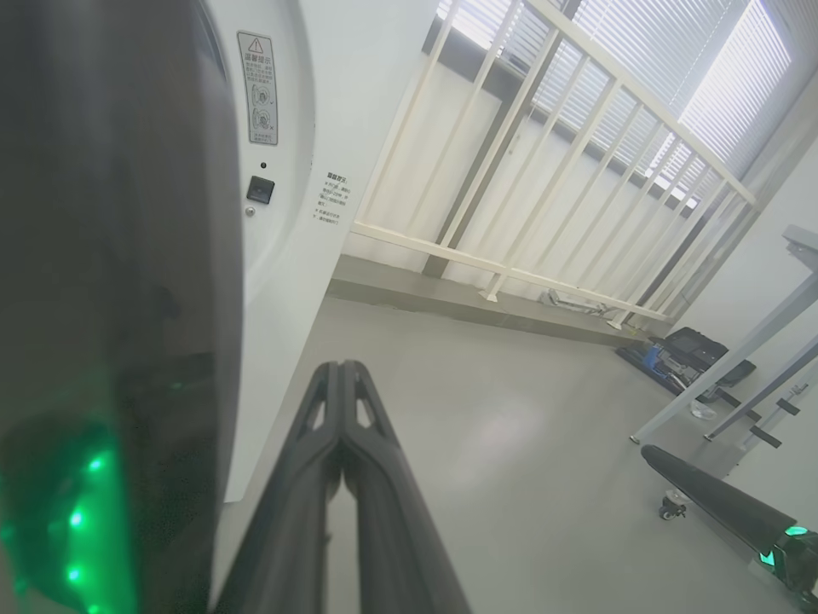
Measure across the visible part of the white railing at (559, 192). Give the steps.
Real size: about 76.5 cm
Endpoints: (516, 280), (622, 66)
Size in the image = sqrt((622 - 516)^2 + (280 - 66)^2) = 239 px
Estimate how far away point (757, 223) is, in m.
1.887
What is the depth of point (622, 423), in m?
1.329
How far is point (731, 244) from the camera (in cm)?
194.4
